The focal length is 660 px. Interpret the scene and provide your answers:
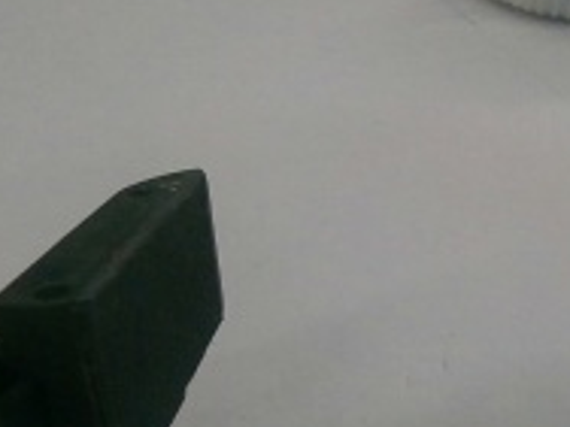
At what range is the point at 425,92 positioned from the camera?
0.803 feet

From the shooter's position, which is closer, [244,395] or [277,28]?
[244,395]

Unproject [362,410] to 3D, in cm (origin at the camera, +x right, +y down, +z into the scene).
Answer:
(1.7, 4.4, 14.5)

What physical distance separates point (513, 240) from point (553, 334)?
3.5 centimetres

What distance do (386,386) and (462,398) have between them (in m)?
0.018

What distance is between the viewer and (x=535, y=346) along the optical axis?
6.01 inches

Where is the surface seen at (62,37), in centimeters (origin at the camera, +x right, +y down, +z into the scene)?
(-8.6, -7.0, 29.0)

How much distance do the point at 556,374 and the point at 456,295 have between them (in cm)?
3.4

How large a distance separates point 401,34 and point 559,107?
0.079m

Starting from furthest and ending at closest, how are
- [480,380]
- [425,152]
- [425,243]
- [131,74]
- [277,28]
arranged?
[277,28] → [131,74] → [425,152] → [425,243] → [480,380]

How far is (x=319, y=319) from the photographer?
0.166 metres

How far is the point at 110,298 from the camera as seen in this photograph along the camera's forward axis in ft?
0.258

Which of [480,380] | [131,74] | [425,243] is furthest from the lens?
[131,74]

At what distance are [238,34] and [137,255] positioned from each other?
0.217 meters

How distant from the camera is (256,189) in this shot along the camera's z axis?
0.208 m

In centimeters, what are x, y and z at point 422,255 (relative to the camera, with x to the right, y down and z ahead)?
(3.8, 1.2, 18.0)

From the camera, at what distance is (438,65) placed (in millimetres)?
260

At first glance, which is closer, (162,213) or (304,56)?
(162,213)

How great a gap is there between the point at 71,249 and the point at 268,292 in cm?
9.2

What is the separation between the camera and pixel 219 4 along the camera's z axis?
0.310 m

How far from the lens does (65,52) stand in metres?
0.281

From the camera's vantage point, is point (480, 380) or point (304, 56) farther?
point (304, 56)

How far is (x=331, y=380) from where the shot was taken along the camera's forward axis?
0.152 meters
